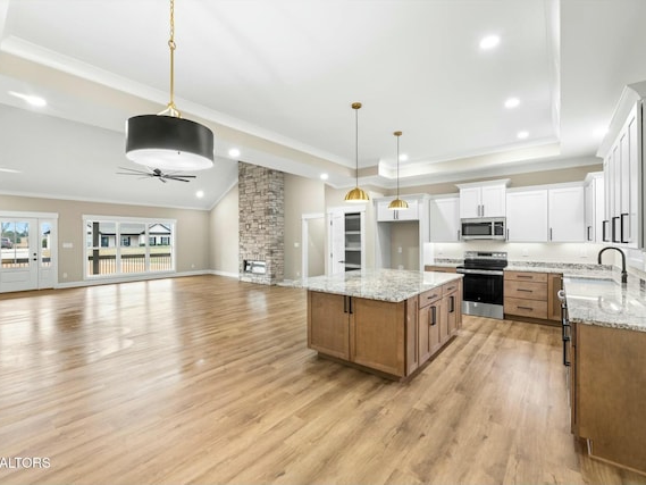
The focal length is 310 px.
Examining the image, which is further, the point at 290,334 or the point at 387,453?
the point at 290,334

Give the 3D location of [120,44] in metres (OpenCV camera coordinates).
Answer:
(-1.75, -1.71, 2.62)

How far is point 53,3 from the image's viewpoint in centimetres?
214

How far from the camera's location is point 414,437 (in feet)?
7.19

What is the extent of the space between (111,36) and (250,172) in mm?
7311

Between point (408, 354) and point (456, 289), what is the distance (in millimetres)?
1734

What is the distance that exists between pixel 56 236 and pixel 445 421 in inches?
421

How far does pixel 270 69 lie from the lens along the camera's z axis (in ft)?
9.98

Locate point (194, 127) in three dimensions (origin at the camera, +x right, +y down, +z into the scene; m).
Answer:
(-0.72, -0.64, 1.71)

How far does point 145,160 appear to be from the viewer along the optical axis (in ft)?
6.02

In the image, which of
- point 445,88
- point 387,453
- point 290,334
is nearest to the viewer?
point 387,453

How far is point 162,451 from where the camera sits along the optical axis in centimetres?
198

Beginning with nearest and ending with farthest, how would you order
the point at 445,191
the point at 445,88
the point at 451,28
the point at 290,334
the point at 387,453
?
the point at 387,453, the point at 451,28, the point at 445,88, the point at 290,334, the point at 445,191

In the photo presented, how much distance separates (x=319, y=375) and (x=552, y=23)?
354cm

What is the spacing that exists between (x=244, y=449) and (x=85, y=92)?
3464 mm

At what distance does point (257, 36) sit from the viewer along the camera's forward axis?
8.36 ft

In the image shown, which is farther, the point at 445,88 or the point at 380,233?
the point at 380,233

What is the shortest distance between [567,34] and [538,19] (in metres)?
0.49

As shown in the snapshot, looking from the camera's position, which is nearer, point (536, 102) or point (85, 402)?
point (85, 402)

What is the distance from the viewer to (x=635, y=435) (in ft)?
6.27

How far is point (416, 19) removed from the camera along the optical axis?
2406 mm

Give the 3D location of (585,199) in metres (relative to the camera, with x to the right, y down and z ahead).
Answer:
(4.03, -0.66, 4.96)

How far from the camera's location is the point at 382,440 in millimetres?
2158
